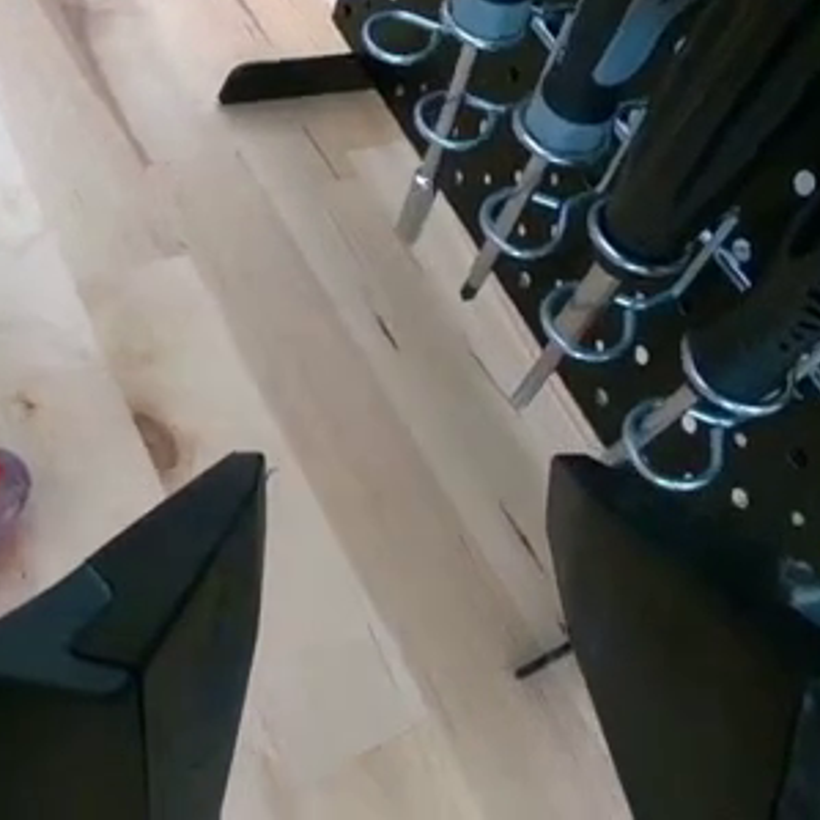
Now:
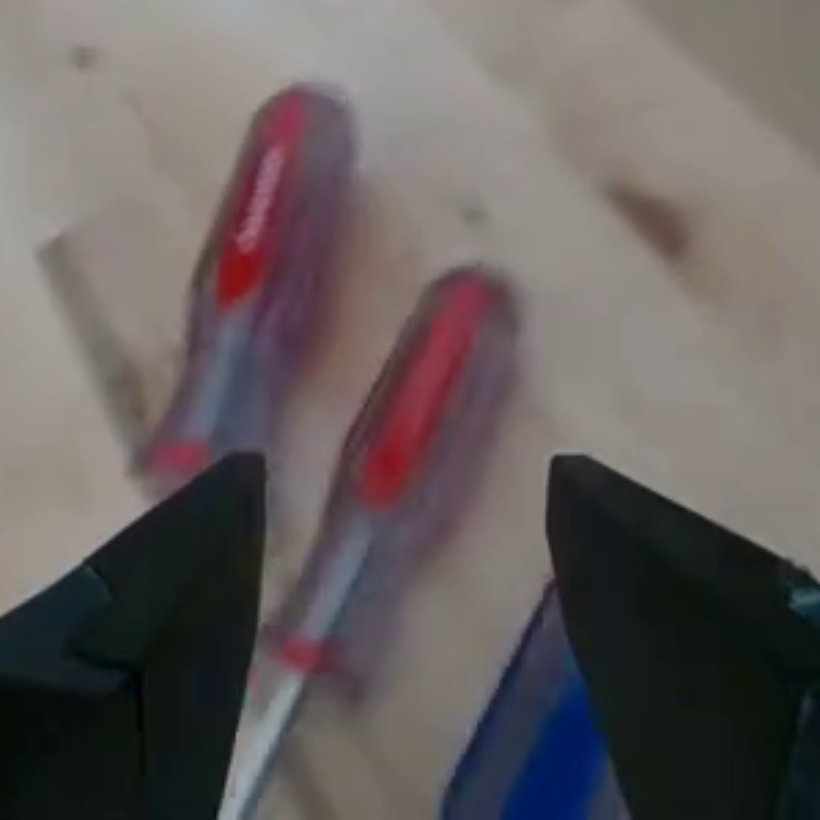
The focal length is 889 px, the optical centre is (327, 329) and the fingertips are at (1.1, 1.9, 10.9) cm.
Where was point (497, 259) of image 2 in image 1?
[28, 447]
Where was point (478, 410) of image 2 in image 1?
out of view
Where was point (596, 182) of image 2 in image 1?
[128, 402]
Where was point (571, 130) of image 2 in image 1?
[123, 356]
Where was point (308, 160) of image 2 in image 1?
out of view
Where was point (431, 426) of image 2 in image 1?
out of view
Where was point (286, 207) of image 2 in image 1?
out of view
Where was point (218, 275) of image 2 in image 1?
out of view
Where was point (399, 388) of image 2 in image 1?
out of view
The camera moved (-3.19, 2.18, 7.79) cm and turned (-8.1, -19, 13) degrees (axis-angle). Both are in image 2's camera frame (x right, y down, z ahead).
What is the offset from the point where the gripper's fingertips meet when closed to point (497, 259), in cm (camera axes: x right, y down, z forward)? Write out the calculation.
Match in image 1: (28, 447)
Lens distortion: small
Without the rotation = (28, 447) rotated by (8.1, 19, -13) degrees = (351, 346)
Shift in x = 351 − 497 = -146 px
Pixels from centre = 351 − 327 = 24 px
Depth = (focal length × move right − pixels from centre × move ahead) ÷ shift = (889 × (-3.19) − 24 × 7.79) ÷ (-146) = (-2835.91 − 186.96) ÷ (-146) = -3022.87 ÷ (-146) = 20.7 cm
Right of the camera = (x − centre x) × depth ÷ focal length = (497 − 327) × 20.7 ÷ 889 = 4.0 cm
Down from the camera = (y − centre y) × depth ÷ focal length = (259 − 329) × 20.7 ÷ 889 = -1.6 cm
From the fingertips = (right, down, depth) − fingertips = (4.0, -1.6, 20.7) − (1.1, 1.9, 10.9) = (2.9, -3.5, 9.8) cm
Between the fingers? no
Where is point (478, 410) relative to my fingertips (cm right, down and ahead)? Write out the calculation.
Match in image 1: out of view, so can't triangulate
Estimated depth ≈ 18.4 cm
Right of the camera = (x − centre x) × depth ÷ focal length = (478 − 327) × 18.4 ÷ 889 = 3.1 cm
Down from the camera = (y − centre y) × depth ÷ focal length = (410 − 329) × 18.4 ÷ 889 = 1.7 cm
From the fingertips = (right, down, depth) − fingertips = (3.1, 1.7, 18.4) − (1.1, 1.9, 10.9) = (2.0, -0.2, 7.5) cm
Between the fingers? no
